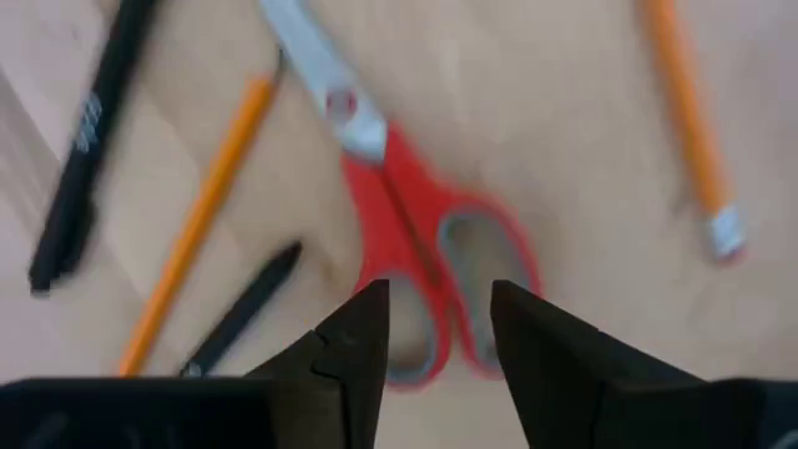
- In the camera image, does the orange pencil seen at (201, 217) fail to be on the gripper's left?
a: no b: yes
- a
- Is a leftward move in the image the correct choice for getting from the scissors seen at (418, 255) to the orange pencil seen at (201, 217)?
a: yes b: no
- a
